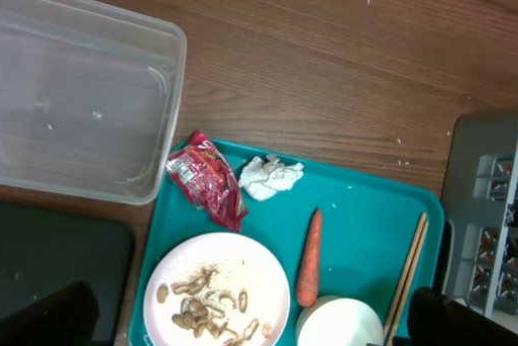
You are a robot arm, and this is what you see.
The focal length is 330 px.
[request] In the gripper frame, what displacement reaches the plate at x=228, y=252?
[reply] Left 3.2 cm, down 19.8 cm and forward 27.5 cm.
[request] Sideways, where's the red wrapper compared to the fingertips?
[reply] Left 6.7 cm.
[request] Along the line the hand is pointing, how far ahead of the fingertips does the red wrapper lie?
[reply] 30.2 cm.
